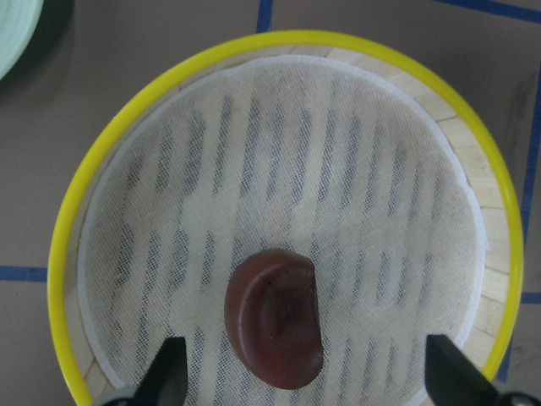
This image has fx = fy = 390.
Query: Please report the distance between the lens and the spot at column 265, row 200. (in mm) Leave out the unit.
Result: 204
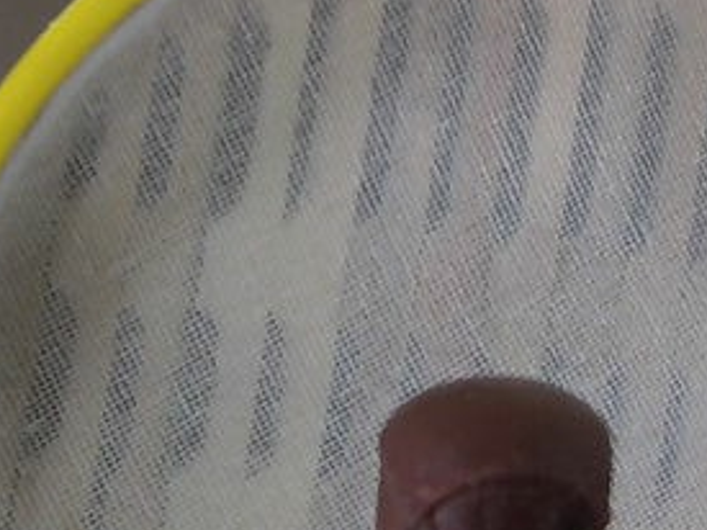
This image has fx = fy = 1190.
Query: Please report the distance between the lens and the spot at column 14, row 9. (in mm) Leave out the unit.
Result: 304
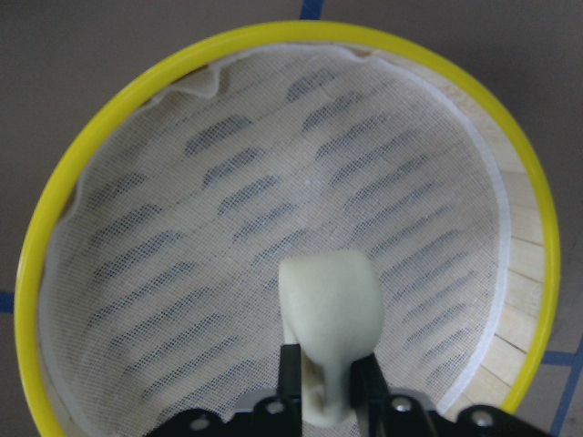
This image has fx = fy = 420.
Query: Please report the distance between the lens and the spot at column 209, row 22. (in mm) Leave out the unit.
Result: 196
